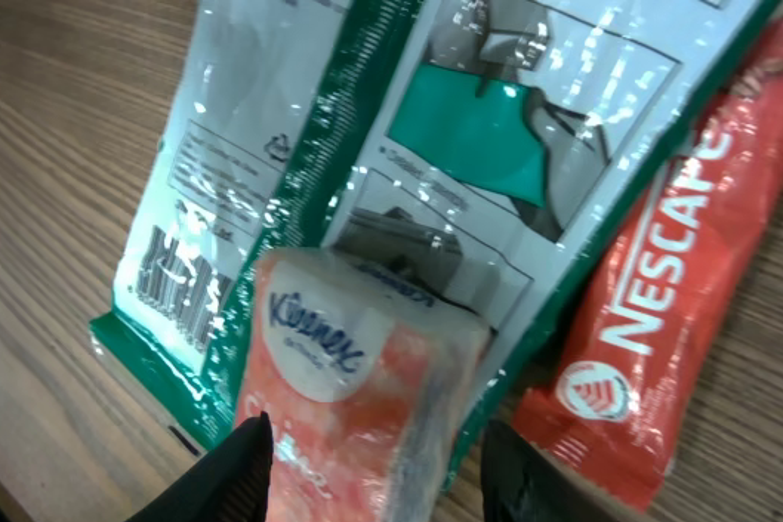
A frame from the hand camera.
which way would the red Nescafe sachet near (647,326) have to go, left or right, to be in the middle of the frame horizontally?
left
To reach the red-orange Kleenex tissue pack near (350,400), which way would the red Nescafe sachet near (647,326) need to slide across the image, right or left?
left
To end up at the flat green glove package near (350,148), should the red Nescafe sachet near (647,326) be nudged left or right?
left
